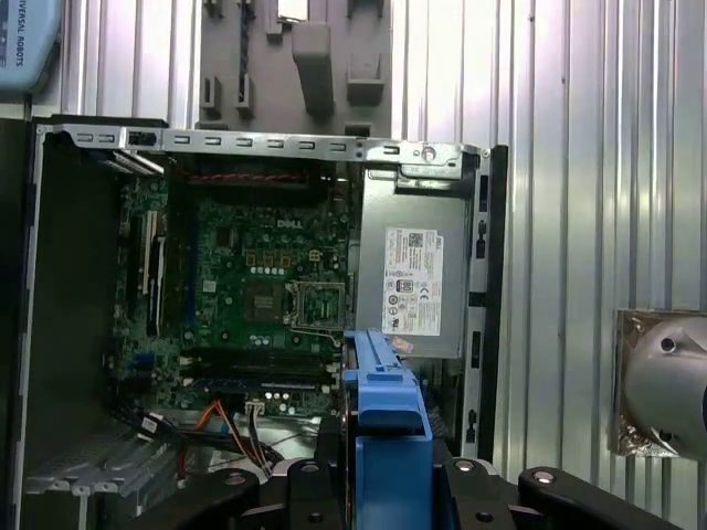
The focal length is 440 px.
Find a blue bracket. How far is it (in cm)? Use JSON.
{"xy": [393, 438], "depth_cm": 12.1}
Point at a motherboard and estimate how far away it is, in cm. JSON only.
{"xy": [234, 287], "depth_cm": 46.0}
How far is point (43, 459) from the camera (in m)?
0.33
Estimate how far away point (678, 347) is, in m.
0.44
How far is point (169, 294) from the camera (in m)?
0.40
